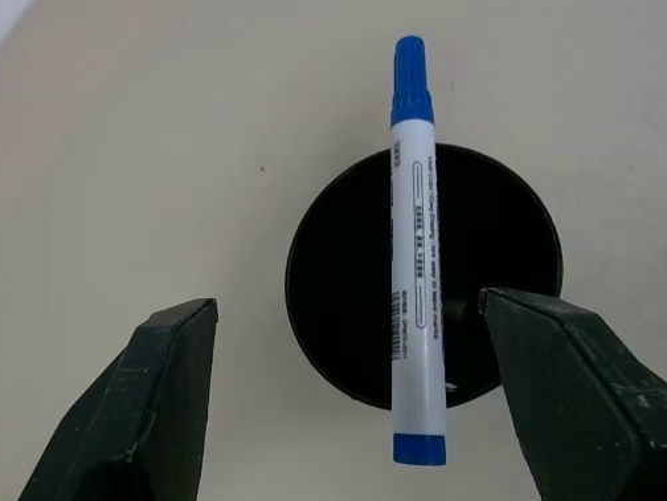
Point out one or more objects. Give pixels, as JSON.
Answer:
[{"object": "cup", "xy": [338, 277]}]

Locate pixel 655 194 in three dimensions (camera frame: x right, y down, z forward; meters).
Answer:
(0.143, -0.025, 0.240)

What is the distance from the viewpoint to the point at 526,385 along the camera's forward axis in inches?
3.55

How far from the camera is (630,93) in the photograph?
0.836ft

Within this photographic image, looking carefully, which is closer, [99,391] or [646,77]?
[99,391]

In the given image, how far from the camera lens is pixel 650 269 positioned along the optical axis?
23.4cm

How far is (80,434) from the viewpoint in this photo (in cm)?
6.1

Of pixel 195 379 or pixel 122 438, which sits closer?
pixel 122 438

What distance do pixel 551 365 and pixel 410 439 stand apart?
0.162ft

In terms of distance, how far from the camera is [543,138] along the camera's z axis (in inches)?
10.47

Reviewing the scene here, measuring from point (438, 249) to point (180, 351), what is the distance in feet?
0.242

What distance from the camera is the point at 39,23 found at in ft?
1.628

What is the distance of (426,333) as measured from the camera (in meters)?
0.126

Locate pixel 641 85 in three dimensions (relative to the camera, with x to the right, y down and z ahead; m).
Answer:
(0.144, -0.078, 0.254)

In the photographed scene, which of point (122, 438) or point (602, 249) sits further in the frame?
point (602, 249)

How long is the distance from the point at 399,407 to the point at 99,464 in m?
0.079

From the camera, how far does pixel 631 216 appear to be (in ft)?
0.794

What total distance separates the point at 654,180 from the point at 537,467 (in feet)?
0.668
